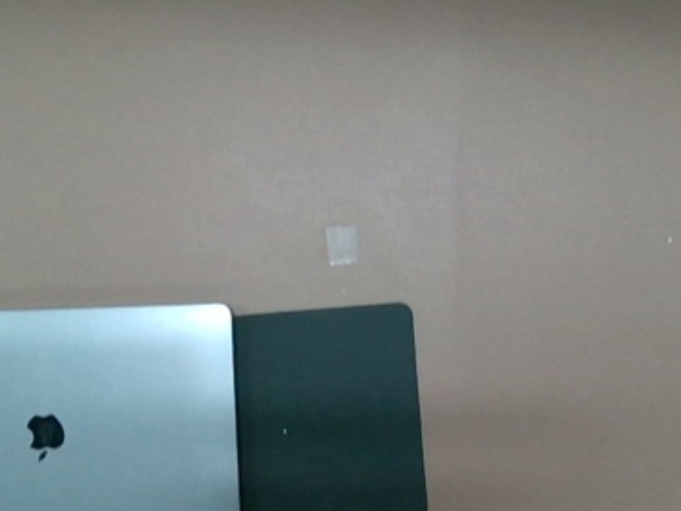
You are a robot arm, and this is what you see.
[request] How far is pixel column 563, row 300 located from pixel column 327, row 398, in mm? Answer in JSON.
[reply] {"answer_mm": 207}
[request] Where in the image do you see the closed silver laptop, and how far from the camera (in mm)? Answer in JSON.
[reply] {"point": [46, 435], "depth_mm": 560}
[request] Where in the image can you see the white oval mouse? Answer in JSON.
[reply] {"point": null}
